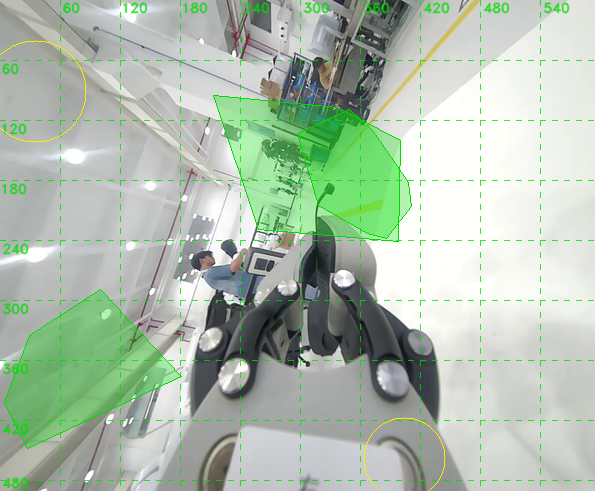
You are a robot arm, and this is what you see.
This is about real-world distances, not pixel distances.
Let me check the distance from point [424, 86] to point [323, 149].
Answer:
Approximately 10.8 feet
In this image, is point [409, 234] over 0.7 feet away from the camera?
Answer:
Yes
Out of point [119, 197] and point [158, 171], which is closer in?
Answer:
Point [119, 197]
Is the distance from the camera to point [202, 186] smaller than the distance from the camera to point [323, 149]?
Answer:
No
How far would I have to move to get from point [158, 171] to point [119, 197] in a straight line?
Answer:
Approximately 4.1 feet
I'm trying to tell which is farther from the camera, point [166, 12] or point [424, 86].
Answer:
Point [166, 12]
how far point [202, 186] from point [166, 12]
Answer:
Approximately 12.9 feet
